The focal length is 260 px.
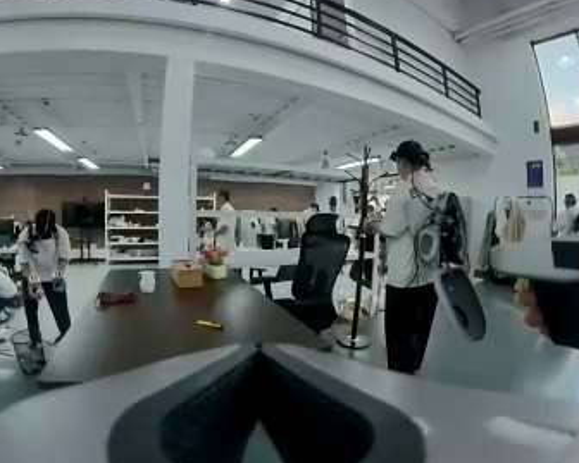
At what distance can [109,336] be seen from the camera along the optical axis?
655mm

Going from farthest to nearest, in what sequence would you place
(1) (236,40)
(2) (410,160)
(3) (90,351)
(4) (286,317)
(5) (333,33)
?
(5) (333,33)
(1) (236,40)
(2) (410,160)
(4) (286,317)
(3) (90,351)

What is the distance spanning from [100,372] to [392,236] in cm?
147.6

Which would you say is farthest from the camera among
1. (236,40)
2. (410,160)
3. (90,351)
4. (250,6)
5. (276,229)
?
(276,229)

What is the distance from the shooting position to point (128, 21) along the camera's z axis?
1345mm

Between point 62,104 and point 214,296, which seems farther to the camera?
point 62,104

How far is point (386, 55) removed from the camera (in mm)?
2936

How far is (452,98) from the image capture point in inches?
145.53

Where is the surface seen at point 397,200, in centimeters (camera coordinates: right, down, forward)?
(63.0, -17.7, 147.7)

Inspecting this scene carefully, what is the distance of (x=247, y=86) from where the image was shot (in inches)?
101.72

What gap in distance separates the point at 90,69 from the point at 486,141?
5.803 meters

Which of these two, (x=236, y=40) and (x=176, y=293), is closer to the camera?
(x=176, y=293)

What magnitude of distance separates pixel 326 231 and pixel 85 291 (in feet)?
12.431

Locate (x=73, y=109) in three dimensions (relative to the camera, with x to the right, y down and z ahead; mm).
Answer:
(-2818, -1630, 2532)

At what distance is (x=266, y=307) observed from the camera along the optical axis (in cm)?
103.5

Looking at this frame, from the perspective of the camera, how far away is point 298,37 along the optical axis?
1940 mm

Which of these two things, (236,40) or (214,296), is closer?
(214,296)

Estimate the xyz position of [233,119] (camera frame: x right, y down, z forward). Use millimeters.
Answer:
(-794, -1641, 3528)

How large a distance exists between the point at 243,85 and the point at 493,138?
4488 mm

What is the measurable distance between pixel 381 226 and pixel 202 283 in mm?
1072

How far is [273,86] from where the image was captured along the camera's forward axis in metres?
2.143

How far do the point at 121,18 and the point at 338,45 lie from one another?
2.230m

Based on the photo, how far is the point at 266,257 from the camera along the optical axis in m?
2.415
